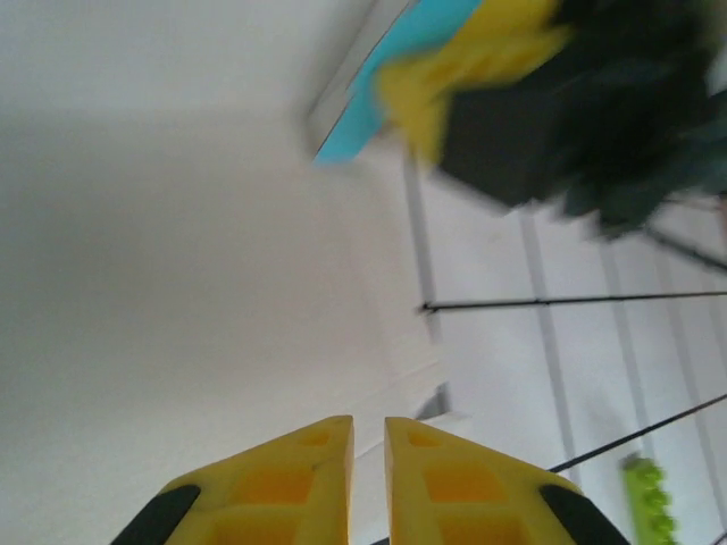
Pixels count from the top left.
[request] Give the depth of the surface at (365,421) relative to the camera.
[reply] 0.198 m.
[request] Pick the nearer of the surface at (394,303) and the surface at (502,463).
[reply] The surface at (502,463).
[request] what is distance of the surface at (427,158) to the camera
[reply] 0.160 m.
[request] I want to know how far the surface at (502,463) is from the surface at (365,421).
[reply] 0.135 m.
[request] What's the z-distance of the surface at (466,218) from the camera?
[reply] 0.267 m.
